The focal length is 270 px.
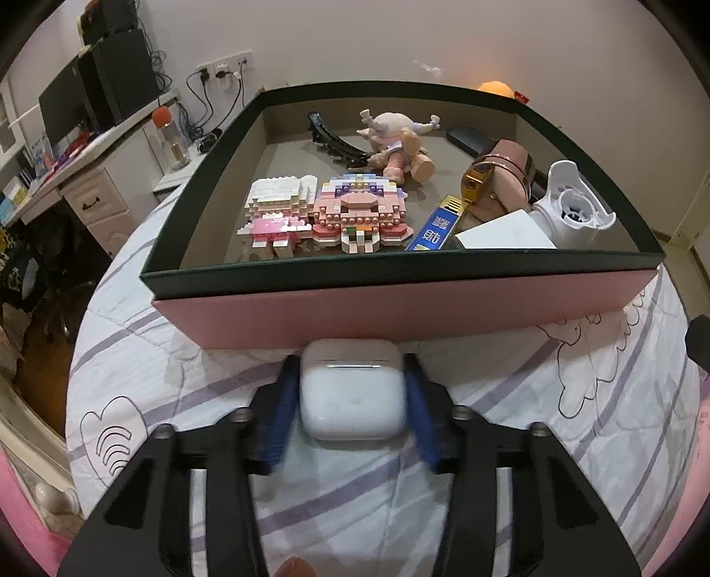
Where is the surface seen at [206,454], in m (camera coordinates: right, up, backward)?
(-0.042, -0.048, -0.063)

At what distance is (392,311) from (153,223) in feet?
0.710

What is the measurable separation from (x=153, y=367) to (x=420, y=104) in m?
0.310

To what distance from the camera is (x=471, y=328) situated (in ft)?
0.382

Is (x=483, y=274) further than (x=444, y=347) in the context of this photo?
No

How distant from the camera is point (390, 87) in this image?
211 mm

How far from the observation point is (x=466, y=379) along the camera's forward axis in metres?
0.112

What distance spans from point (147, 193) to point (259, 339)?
39.16 inches

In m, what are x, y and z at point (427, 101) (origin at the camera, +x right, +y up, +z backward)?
(0.079, 0.192, -0.220)

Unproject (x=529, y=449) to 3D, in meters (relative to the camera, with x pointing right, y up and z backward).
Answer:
(0.054, -0.047, -0.058)

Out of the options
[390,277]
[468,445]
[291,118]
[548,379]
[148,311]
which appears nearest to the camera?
[468,445]

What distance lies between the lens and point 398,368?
0.344ft

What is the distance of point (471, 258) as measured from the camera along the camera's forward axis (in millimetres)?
81

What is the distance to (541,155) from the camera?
0.195 metres

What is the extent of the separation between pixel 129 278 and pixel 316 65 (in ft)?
3.341

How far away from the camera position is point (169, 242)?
3.90 inches

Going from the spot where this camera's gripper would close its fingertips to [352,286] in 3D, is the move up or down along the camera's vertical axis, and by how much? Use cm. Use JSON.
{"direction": "up", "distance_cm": 3.6}

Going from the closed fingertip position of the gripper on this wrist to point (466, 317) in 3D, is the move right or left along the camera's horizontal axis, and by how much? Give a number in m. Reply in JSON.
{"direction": "right", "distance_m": 0.050}

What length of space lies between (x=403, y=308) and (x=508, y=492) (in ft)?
0.316

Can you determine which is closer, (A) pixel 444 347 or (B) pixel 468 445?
(B) pixel 468 445

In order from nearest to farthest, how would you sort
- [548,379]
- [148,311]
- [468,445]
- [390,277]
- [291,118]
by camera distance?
[468,445] → [390,277] → [548,379] → [148,311] → [291,118]

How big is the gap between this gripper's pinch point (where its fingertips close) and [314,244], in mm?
69

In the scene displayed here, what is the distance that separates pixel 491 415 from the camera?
0.333 feet

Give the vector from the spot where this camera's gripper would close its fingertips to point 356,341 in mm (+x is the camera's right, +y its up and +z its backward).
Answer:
(3, 15, 18)

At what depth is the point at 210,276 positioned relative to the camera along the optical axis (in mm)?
82

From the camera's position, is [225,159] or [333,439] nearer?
[333,439]

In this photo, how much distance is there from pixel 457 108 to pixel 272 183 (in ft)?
0.710
